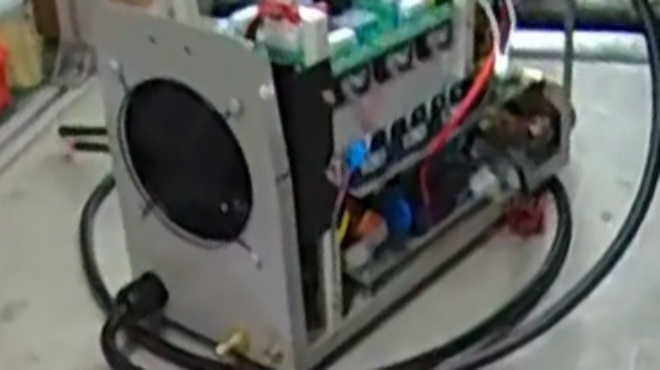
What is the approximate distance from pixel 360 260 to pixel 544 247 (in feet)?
0.58

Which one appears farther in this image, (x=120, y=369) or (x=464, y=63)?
(x=464, y=63)

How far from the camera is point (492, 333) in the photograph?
0.81 metres

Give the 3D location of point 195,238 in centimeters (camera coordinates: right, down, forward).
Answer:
(-8.5, 3.4, 75.9)

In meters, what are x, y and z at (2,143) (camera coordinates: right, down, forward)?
(-0.313, -0.039, 1.134)

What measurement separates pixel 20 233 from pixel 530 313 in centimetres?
40.6

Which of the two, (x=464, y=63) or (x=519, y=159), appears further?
(x=519, y=159)

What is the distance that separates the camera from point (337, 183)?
0.76m

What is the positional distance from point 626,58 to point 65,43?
1.902 ft

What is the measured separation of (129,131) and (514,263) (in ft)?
1.03

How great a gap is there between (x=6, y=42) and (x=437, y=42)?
56.3cm

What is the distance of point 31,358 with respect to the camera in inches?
31.88

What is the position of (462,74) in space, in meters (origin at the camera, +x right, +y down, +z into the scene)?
(0.094, -0.079, 0.847)

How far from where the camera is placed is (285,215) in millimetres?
710

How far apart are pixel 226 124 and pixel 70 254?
25.4 centimetres

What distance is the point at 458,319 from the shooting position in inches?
33.90

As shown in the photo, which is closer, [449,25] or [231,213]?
[231,213]

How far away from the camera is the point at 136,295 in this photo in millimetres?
804

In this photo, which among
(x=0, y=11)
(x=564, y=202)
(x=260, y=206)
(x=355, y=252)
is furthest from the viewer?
(x=0, y=11)

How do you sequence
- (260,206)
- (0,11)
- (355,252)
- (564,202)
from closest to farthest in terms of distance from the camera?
(260,206), (355,252), (564,202), (0,11)

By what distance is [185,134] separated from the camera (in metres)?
0.73

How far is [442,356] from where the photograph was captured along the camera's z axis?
0.78 meters

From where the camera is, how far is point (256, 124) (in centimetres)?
68.4
